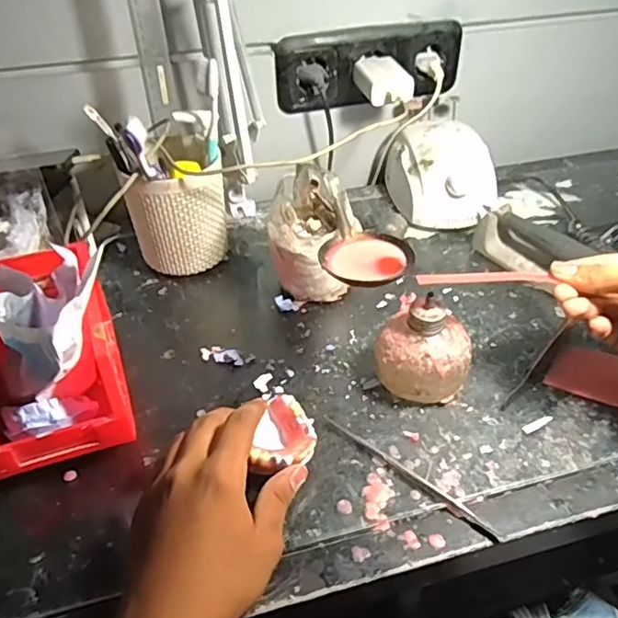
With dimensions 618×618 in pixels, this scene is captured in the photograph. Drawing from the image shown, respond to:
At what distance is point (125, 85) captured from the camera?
2.055 ft

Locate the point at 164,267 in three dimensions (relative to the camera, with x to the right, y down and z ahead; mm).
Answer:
(-144, -40, 597)

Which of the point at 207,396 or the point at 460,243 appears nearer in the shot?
the point at 207,396

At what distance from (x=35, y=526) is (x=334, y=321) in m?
0.293

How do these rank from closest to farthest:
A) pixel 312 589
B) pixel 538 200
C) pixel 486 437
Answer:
pixel 312 589
pixel 486 437
pixel 538 200

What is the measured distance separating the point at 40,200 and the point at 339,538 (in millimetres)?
442

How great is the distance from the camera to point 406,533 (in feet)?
1.252

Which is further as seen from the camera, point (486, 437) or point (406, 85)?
point (406, 85)

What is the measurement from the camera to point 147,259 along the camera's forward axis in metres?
0.603

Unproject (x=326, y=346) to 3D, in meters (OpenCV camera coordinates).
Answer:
(0.016, 0.035, 0.522)

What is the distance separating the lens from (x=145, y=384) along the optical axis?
0.489 meters

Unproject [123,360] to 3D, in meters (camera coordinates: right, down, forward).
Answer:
(-0.160, 0.047, 0.511)

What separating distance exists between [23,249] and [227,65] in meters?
0.249

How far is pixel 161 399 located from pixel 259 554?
18.2cm

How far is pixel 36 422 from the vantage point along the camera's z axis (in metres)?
0.403

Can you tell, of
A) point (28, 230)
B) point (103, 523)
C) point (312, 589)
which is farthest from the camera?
point (28, 230)

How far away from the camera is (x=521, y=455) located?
42.5cm

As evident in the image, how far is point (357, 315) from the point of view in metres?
0.554

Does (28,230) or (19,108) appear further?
(19,108)

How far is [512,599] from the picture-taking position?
1.491 ft

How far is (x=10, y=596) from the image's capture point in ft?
1.152

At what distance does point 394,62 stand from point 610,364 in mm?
405

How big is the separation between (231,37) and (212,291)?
0.231 metres
